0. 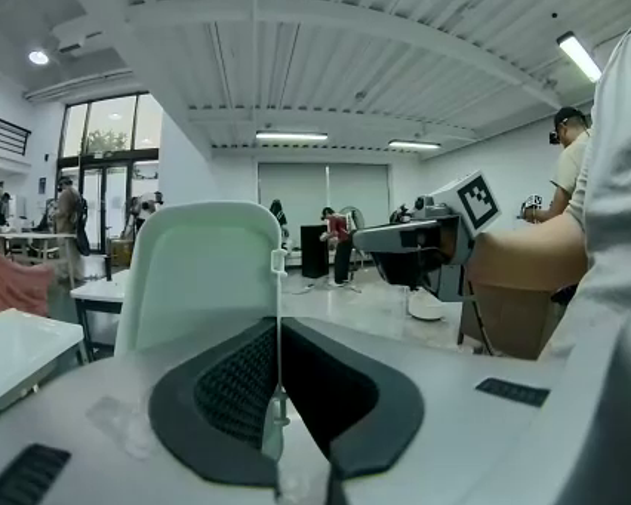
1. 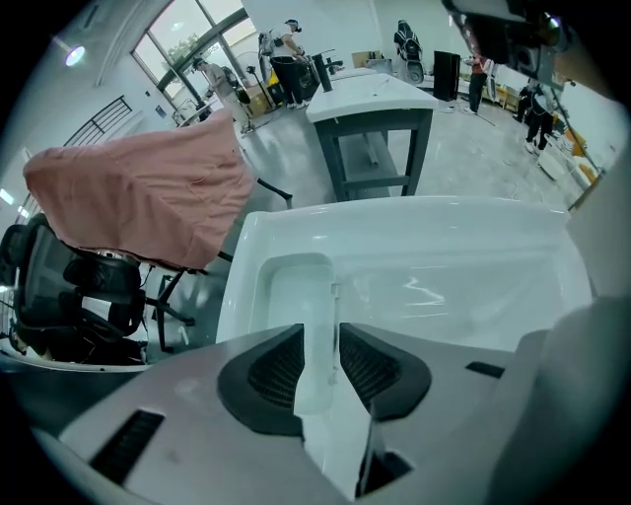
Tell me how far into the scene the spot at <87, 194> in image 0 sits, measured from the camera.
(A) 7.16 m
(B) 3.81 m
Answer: B
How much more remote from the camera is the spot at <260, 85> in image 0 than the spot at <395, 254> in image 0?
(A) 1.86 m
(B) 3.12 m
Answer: A
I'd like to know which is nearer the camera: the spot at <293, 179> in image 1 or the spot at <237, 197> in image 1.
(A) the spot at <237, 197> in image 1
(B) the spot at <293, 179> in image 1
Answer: A
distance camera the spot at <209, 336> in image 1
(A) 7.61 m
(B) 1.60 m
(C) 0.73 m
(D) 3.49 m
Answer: C
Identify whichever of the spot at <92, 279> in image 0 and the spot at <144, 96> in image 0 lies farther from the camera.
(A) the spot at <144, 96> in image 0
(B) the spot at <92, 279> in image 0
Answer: A
